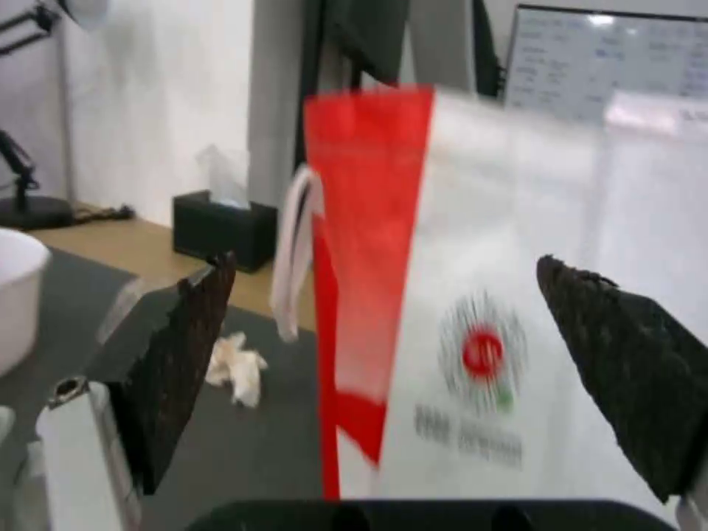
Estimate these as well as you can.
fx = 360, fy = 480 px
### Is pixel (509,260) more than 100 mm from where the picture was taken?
Yep

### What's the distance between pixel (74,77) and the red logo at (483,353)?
About 1187 mm

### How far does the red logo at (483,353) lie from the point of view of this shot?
About 190 mm

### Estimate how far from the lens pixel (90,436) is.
About 61 mm

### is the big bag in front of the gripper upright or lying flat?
upright

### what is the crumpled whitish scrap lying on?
the dark grey mat

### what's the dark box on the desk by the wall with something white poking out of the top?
it looks like a tissue box.

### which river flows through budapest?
the danube

